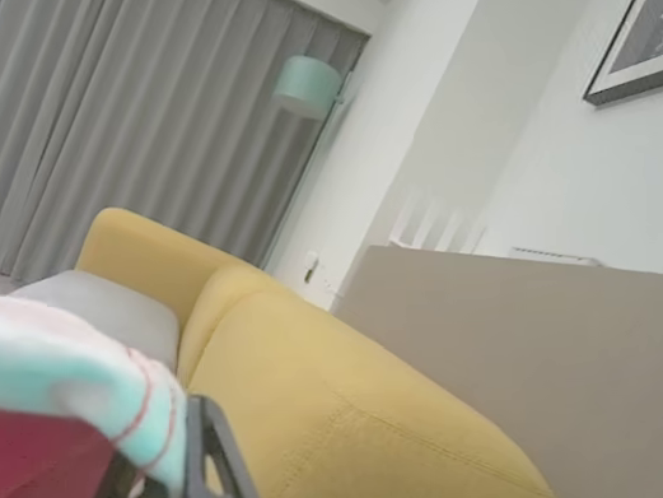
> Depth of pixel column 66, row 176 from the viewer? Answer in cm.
359.6 cm
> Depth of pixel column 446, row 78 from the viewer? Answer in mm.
1986 mm
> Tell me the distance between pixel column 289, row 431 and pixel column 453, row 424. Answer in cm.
15.2 cm
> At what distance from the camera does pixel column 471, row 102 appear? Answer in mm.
1997 mm
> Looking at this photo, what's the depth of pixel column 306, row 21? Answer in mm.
3904 mm
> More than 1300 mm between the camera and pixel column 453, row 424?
no
